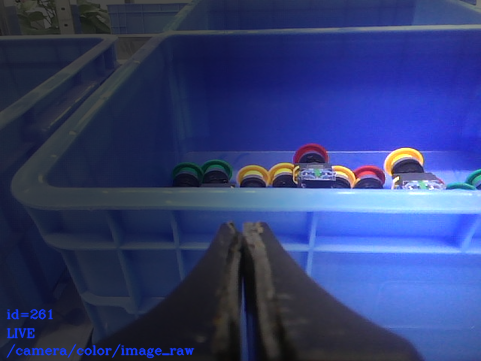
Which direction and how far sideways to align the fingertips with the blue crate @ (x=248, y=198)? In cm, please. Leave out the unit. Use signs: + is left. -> -0.4
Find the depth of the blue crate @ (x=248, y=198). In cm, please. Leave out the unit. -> 16.4
